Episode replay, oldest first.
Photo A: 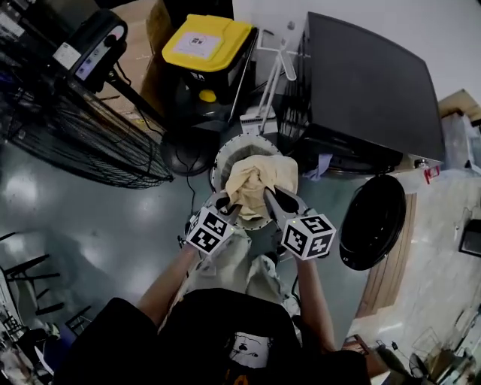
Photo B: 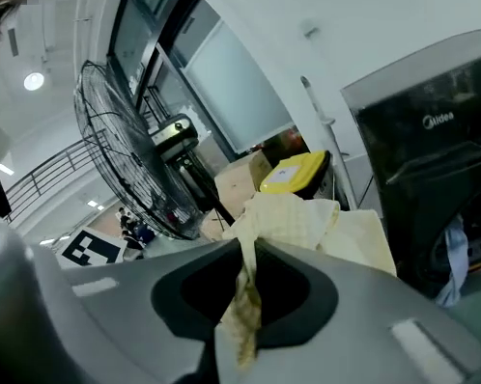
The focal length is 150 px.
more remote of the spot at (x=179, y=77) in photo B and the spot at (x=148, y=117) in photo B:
the spot at (x=148, y=117) in photo B
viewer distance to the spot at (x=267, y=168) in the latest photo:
124 centimetres
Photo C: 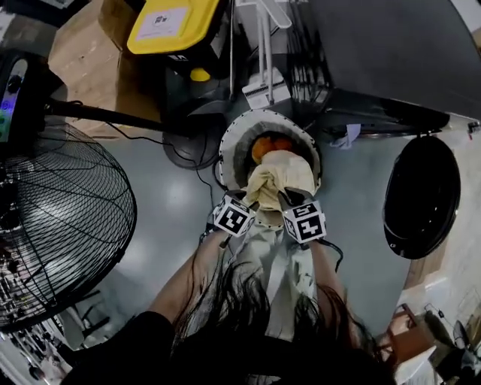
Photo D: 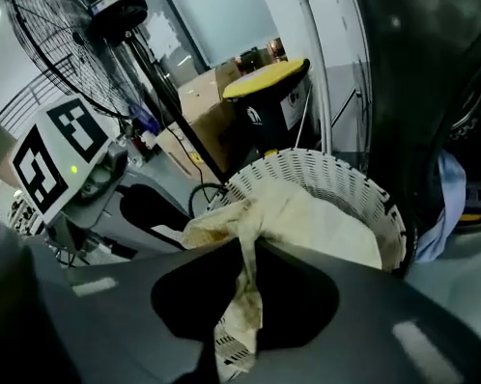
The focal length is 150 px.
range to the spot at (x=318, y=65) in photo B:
54 centimetres
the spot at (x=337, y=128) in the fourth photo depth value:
60 centimetres
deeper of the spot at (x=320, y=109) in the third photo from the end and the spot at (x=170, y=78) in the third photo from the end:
the spot at (x=170, y=78) in the third photo from the end
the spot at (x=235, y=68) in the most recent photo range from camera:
85 centimetres
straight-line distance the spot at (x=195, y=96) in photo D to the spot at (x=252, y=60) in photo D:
62 centimetres
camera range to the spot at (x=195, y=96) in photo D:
92 centimetres
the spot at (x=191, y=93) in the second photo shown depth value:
136 centimetres
